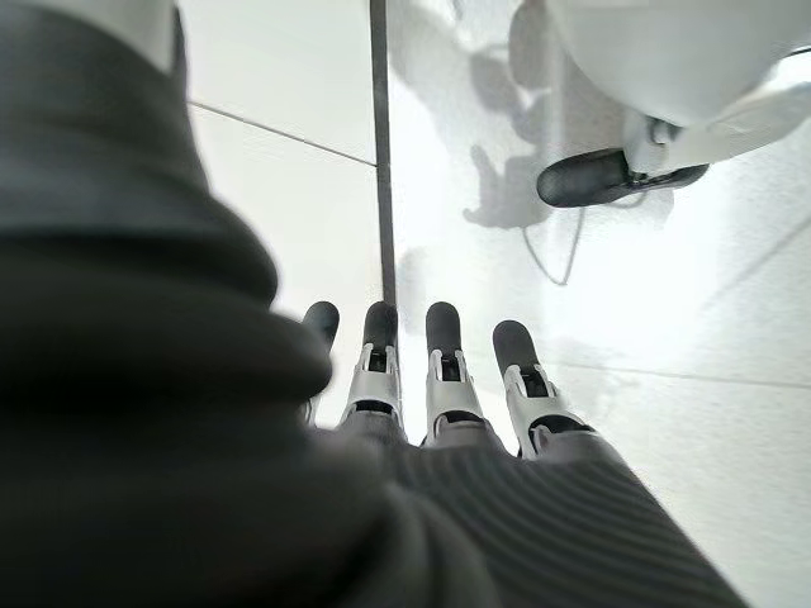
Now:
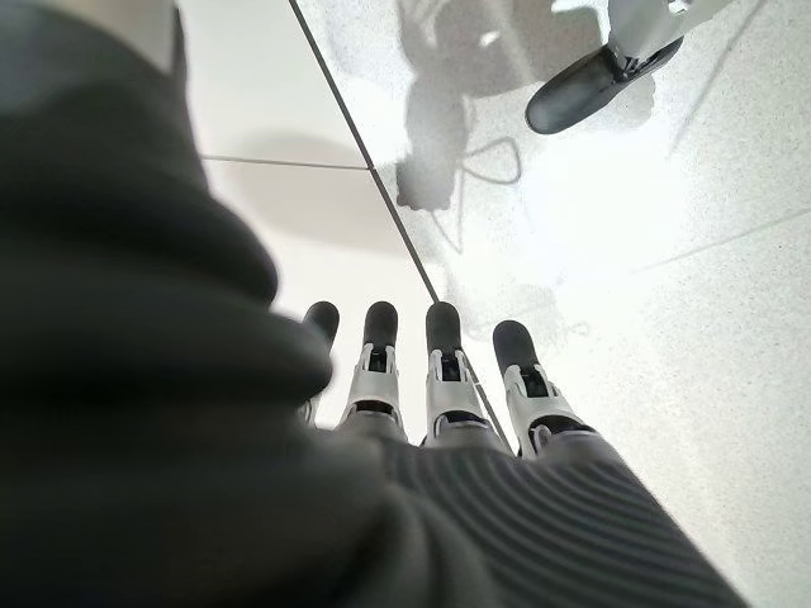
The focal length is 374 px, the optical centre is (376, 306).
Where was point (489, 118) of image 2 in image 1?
[506, 167]
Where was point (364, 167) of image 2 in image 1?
[371, 163]
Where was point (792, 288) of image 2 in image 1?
[705, 443]
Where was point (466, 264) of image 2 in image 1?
[432, 290]
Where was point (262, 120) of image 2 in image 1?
[266, 86]
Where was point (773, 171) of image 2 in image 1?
[736, 329]
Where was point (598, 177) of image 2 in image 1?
[576, 265]
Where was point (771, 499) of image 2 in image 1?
out of view
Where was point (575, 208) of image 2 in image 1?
[545, 283]
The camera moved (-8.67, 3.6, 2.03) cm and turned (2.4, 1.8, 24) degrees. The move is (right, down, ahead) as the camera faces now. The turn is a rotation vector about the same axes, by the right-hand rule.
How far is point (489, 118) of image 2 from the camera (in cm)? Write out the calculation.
In image 1: (506, 167)
Lens distortion: small
Corrected for the turn = (506, 167) rotated by (-2.4, -1.8, -24) degrees = (429, 148)
Parallax in x = 429 - 489 = -60 px
Pixels from centre = 429 - 376 = 53 px
Depth = (focal length * move right - pixels from centre * move ahead) / parallax = (374 * (-8.67) - 53 * 2.03) / (-60) = (-3242.58 - 107.59) / (-60) = -3350.17 / (-60) = 55.8 cm
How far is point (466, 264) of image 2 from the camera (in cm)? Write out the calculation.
In image 1: (432, 290)
Lens distortion: small
Corrected for the turn = (432, 290) rotated by (-2.4, -1.8, -24) degrees = (412, 286)
Parallax in x = 412 - 466 = -54 px
Pixels from centre = 412 - 376 = 36 px
Depth = (focal length * move right - pixels from centre * move ahead) / parallax = (374 * (-8.67) - 36 * 2.03) / (-54) = (-3242.58 - 73.08) / (-54) = -3315.66 / (-54) = 61.4 cm
